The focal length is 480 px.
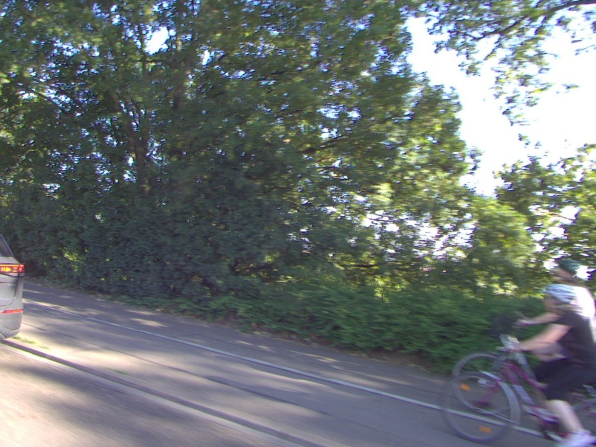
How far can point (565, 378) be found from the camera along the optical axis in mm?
4573

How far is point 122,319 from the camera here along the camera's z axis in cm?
862

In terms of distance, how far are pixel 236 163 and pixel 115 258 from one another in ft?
12.4

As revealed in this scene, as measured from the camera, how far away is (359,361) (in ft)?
25.3

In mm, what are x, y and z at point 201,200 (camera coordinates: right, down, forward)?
(-2046, -473, 10057)

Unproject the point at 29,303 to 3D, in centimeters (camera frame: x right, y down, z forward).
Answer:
(-249, 71, 418)

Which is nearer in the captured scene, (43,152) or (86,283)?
(86,283)

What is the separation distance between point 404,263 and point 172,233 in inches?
206

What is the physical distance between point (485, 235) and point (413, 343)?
2901 millimetres

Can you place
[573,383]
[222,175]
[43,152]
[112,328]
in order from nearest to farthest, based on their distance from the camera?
[573,383] → [112,328] → [222,175] → [43,152]

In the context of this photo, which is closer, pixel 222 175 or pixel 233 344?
pixel 233 344

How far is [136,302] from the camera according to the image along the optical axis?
10302mm

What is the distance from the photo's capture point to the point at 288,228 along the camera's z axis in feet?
31.1

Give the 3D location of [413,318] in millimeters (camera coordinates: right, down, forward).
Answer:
(1889, 1531, 8174)

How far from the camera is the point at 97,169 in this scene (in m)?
11.1

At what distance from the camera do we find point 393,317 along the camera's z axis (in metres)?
8.24

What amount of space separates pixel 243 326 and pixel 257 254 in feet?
4.68

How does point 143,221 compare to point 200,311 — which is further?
point 143,221

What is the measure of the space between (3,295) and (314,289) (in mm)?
6061

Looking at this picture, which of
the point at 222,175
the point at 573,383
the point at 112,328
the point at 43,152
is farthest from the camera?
the point at 43,152

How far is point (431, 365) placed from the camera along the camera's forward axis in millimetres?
7763

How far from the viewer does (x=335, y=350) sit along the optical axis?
8.39 metres

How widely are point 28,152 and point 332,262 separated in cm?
1196
